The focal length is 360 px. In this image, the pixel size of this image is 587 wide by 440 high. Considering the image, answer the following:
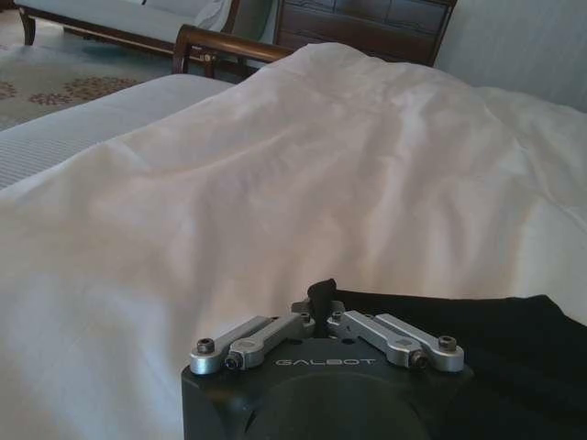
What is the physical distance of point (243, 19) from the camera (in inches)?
97.44

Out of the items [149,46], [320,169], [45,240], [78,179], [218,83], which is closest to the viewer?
[45,240]

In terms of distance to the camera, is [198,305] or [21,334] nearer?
[21,334]

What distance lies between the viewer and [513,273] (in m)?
0.292

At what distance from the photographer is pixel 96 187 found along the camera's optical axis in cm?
25.4

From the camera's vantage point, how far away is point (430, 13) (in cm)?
233.6

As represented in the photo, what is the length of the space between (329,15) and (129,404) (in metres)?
2.796

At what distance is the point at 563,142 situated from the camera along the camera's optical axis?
677 millimetres

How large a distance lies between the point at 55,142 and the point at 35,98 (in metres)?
1.706

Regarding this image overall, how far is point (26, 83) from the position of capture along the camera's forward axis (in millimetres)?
2135

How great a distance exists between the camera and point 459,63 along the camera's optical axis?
286.0 centimetres

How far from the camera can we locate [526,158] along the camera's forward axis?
0.530 metres

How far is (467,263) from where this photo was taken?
0.293 meters

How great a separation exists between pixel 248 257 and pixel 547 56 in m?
3.376

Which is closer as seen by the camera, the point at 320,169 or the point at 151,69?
the point at 320,169

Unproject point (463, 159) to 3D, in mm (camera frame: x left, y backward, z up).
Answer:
(-229, -490, 88)

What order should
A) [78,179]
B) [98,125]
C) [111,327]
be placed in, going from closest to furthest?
[111,327], [78,179], [98,125]

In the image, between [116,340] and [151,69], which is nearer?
[116,340]

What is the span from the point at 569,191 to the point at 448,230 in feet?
0.845

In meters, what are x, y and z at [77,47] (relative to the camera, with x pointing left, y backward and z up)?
(1.822, -2.988, 1.482)

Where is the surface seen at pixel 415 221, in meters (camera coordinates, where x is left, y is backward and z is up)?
(-0.111, -0.334, 0.003)

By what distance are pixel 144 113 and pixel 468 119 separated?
73.8 centimetres

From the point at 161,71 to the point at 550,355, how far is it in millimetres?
3155
